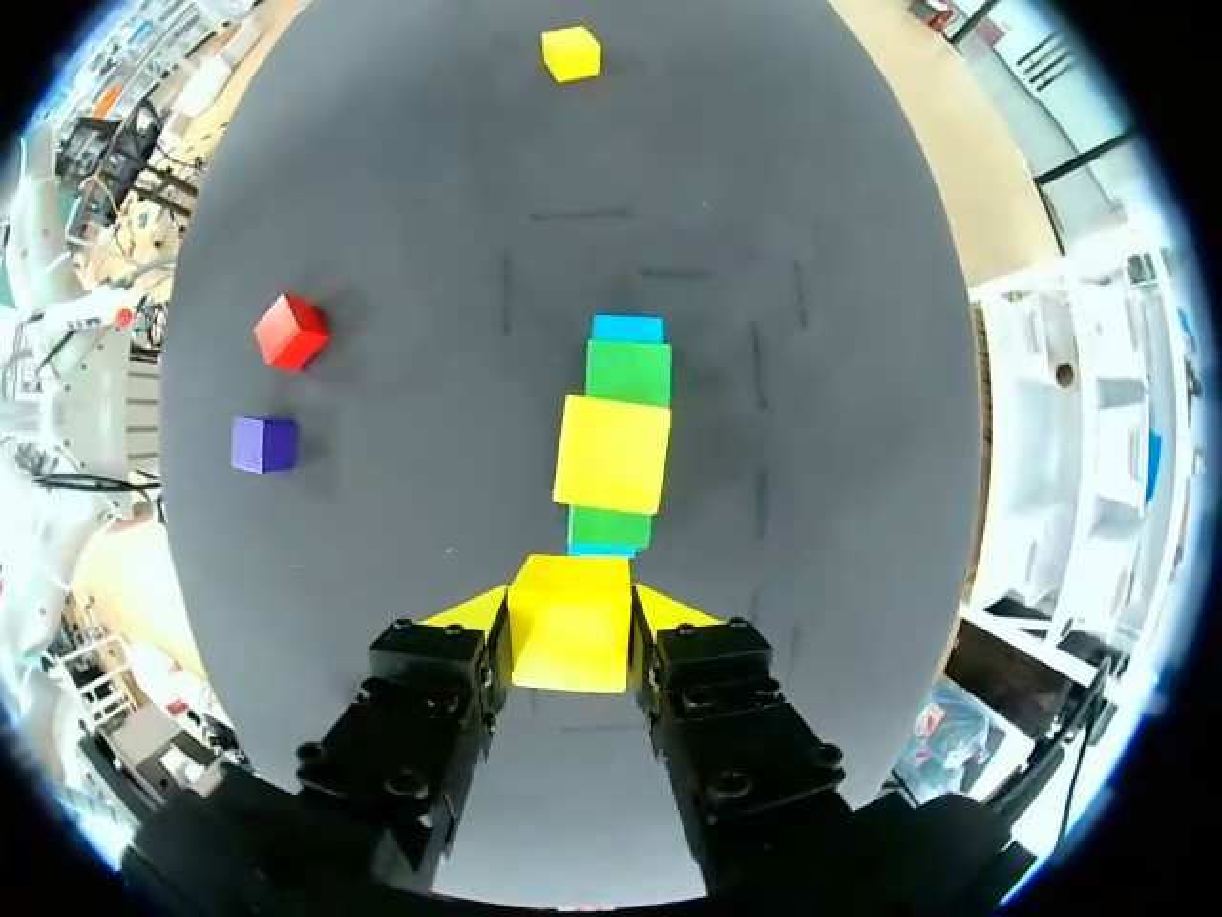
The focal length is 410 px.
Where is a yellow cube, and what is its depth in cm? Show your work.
Location: (613, 440)
Opposite edges: (604, 509), (619, 401)
Size in pixels = sqrt((619 - 604)**2 + (509 - 401)**2) = 109 px
Physical size ~ 3.0 cm
Depth = focal length * physical size / size in pixels = 410 * 3.0 / 109 = 11.3 cm
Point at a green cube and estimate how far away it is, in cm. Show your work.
Location: (625, 371)
Opposite edges: (587, 370), (671, 376)
Size in pixels = sqrt((671 - 587)**2 + (376 - 370)**2) = 84 px
Physical size ~ 3.0 cm
Depth = focal length * physical size / size in pixels = 410 * 3.0 / 84 = 14.6 cm
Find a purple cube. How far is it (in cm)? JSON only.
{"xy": [264, 440], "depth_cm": 17.0}
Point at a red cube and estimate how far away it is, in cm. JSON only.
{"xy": [291, 333], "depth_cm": 16.7}
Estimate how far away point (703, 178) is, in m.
0.191
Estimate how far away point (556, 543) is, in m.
0.201
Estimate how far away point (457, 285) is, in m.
0.195
